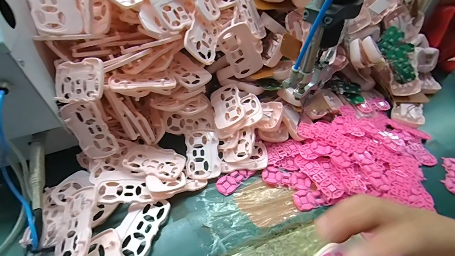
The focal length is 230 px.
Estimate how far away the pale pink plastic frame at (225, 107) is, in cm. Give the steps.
Endpoints: (221, 87), (232, 127)
True size ≈ 7.2 cm
Size in pixels = √((232 − 221)² + (127 − 87)²) = 41 px
Distance from the camera = focal length × true size / size in pixels = 230 × 7.2 / 41 = 40.4 cm
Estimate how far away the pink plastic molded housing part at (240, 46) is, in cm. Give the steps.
Endpoints: (230, 26), (254, 73)
True size ≈ 8.7 cm
Size in pixels = √((254 − 230)² + (73 − 26)²) = 53 px
Distance from the camera = focal length × true size / size in pixels = 230 × 8.7 / 53 = 37.8 cm
